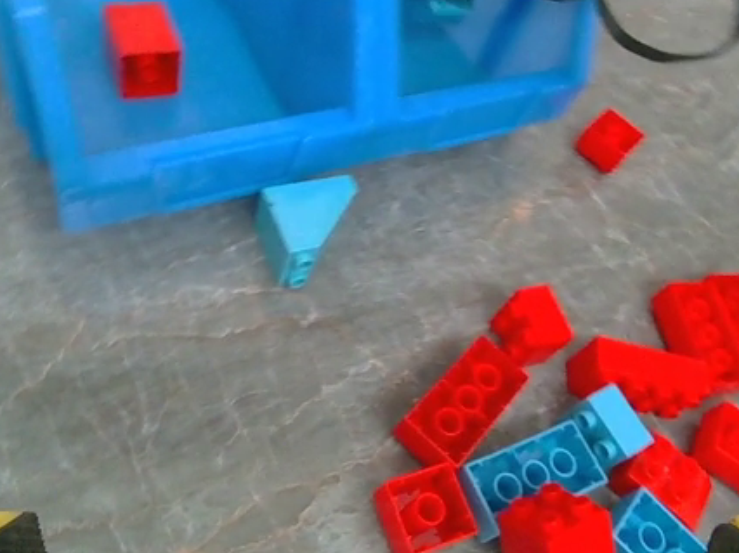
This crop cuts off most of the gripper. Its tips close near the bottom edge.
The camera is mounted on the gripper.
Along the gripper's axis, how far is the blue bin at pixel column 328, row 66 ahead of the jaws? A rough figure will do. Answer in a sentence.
The blue bin is 28cm ahead.
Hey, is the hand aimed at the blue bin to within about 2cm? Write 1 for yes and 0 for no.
0
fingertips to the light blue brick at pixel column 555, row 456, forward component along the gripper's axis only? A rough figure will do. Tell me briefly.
18cm or so.
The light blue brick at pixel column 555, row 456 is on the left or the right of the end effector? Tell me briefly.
Looks like right.
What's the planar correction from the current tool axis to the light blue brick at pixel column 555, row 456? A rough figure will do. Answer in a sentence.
The gripper should go 8cm right and 13cm down.
